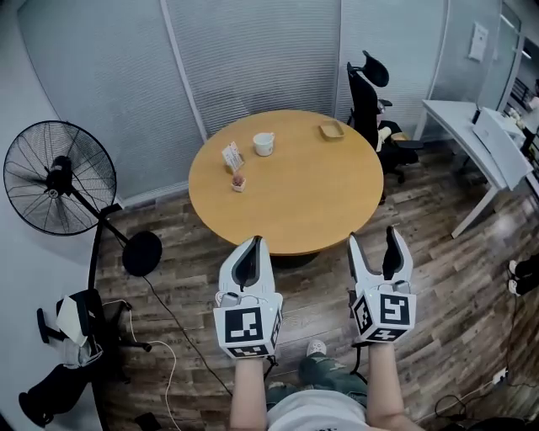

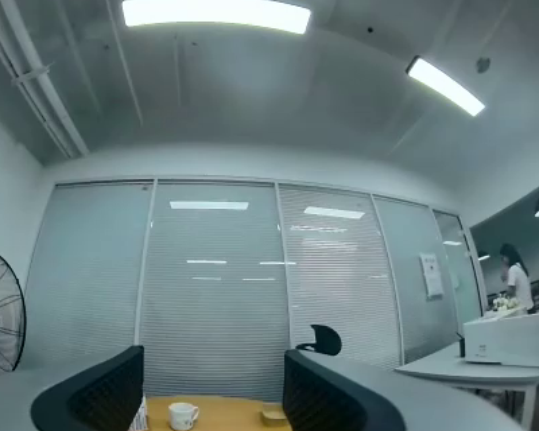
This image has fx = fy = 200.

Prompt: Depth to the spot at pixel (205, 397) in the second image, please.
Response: 78.1 centimetres

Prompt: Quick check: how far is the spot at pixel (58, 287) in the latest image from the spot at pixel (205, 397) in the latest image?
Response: 132.4 centimetres

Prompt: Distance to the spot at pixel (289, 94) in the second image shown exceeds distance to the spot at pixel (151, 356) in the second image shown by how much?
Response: 125.8 centimetres

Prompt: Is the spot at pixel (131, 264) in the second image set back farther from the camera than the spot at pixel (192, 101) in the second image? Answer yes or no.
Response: no

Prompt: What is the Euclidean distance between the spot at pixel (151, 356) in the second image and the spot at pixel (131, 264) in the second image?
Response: 66.2 centimetres

